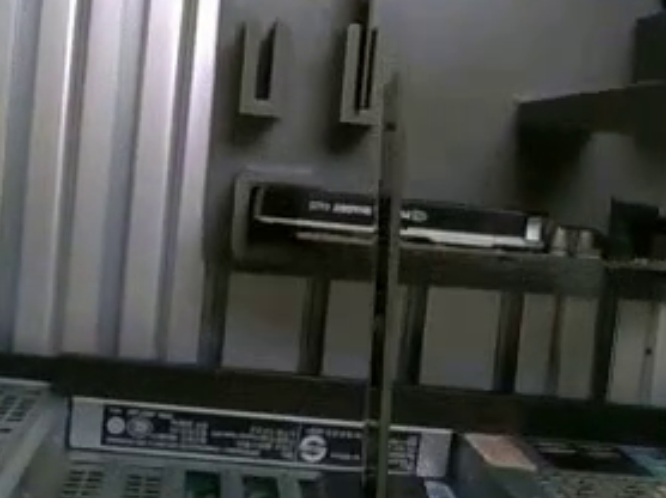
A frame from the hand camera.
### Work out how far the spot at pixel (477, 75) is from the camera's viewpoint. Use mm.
363 millimetres.

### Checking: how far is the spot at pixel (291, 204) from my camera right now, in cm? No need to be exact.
29 centimetres.

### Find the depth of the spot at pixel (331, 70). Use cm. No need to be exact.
35 centimetres.

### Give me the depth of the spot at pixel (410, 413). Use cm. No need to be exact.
36 centimetres.

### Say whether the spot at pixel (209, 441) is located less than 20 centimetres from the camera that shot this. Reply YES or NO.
NO.

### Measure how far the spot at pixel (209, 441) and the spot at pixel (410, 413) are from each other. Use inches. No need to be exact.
3 inches.

